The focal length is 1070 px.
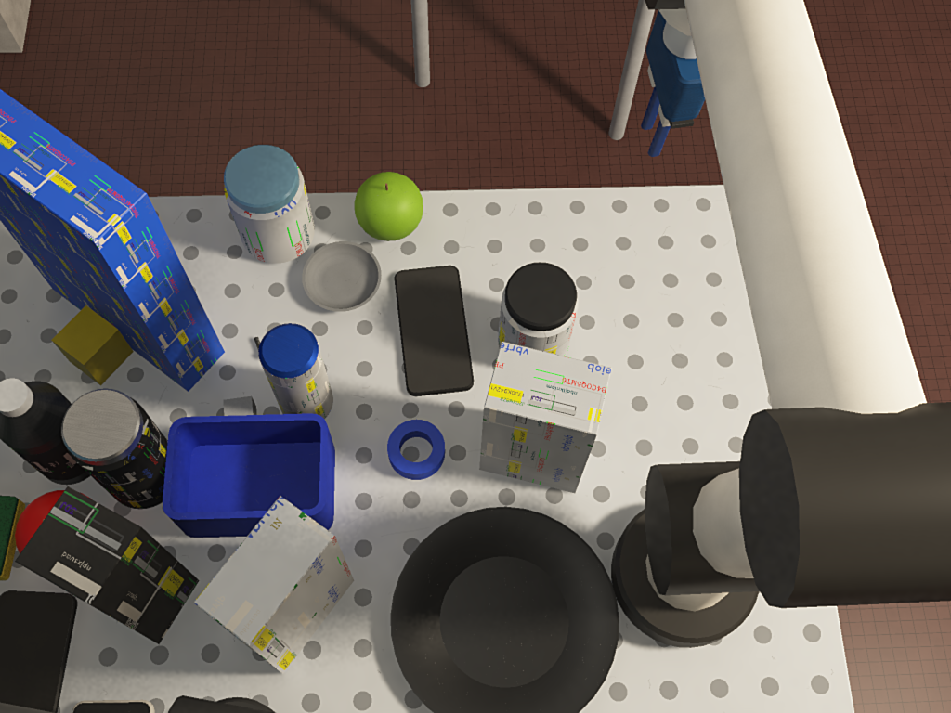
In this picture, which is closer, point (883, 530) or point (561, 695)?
point (883, 530)

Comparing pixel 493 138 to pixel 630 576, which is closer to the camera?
pixel 630 576

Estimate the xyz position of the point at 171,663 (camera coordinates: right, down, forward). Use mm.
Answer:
(-274, 277, 966)

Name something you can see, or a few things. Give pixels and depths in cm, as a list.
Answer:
- bottle [38,428]: 92.2 cm
- phone [433,330]: 109.2 cm

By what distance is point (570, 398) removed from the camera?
0.89m

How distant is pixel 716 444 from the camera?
105.8 cm

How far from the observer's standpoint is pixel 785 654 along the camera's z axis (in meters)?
0.98

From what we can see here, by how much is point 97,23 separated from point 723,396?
5.117 ft

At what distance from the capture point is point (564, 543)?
1.00 metres

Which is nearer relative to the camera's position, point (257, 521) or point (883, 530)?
point (883, 530)

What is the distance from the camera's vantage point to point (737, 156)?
2.163ft

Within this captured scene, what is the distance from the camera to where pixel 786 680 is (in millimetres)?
970

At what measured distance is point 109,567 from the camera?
79.8 cm

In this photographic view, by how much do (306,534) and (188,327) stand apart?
0.26m

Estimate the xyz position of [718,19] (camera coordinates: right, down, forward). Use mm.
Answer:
(162, -226, 718)

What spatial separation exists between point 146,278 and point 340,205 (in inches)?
12.60

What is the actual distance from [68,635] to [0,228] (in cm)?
44.5

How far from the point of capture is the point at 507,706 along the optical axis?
0.95m
